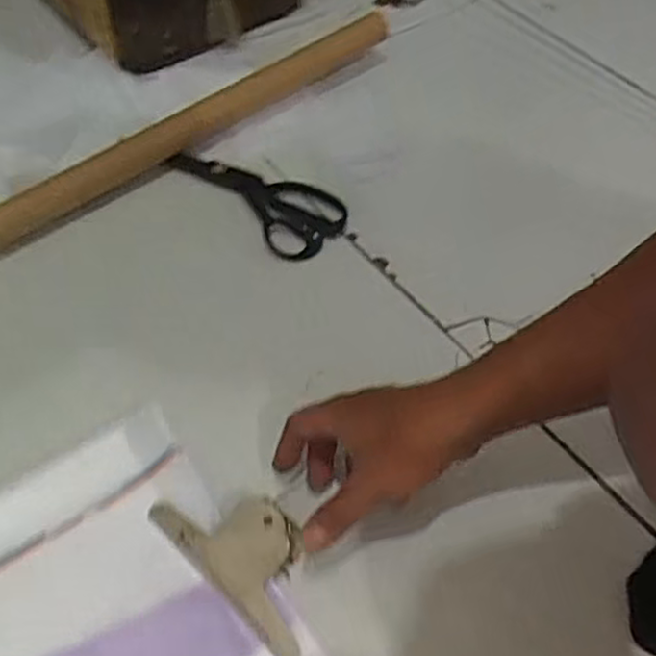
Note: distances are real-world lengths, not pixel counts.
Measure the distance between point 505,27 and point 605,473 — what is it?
620 millimetres

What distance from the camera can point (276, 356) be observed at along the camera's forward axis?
1.965 ft

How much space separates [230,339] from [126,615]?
0.767ft

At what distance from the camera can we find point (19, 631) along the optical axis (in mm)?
448

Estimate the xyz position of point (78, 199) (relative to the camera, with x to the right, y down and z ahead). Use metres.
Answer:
(-0.220, -0.113, 0.658)

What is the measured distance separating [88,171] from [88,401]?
22.3 centimetres

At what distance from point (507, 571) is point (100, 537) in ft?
0.904

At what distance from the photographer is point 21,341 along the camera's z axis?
579 millimetres

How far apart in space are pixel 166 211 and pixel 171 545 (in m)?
0.316

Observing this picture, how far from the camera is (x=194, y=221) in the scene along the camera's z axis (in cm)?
67.4

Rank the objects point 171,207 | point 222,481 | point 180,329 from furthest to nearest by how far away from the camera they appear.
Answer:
point 171,207
point 180,329
point 222,481

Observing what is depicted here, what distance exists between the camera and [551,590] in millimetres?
488

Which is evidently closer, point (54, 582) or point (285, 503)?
point (54, 582)

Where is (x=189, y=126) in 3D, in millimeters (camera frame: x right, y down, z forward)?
(-130, -188, 700)

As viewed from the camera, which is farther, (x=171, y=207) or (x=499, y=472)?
(x=171, y=207)

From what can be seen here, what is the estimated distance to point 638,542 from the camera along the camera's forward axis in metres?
0.499

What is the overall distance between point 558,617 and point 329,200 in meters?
0.397

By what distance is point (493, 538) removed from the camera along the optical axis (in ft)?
1.654

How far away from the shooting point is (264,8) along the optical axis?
98.2 cm

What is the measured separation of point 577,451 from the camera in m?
0.531

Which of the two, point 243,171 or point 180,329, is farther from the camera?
point 243,171

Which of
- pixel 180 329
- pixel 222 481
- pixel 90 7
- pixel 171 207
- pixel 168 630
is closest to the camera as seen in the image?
pixel 168 630

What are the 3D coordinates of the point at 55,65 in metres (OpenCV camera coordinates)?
(-0.283, -0.271, 0.780)
